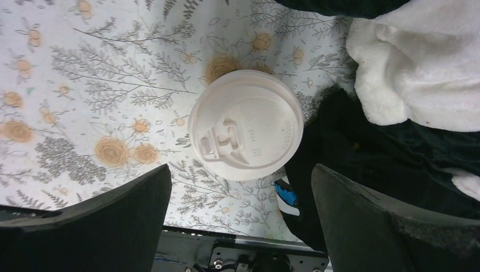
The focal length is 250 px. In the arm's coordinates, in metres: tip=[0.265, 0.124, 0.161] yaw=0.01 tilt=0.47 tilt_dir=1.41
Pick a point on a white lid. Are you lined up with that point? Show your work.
White lid: pixel (245, 120)
Where the gripper would land: (237, 142)
Error right in the image ~ 0.007 m
Error up in the image ~ 0.017 m
Image right, in the arm's axes = (cos(yaw), sin(yaw)) = (cos(0.01), sin(0.01)) = (1.000, 0.010)
Image up, in the arm's axes = (-sin(yaw), cos(yaw)) = (-0.010, 1.000)
Move = error right * image right + error up * image up = 0.007 * (1.000, 0.010) + 0.017 * (-0.010, 1.000) = (0.007, 0.017) m
New position = tip + move = (0.265, 0.124) + (0.007, 0.017) = (0.272, 0.141) m
Distance to move = sqrt(0.007**2 + 0.017**2) = 0.018 m
Lined up (within 0.02 m)? 0.018 < 0.02, so yes
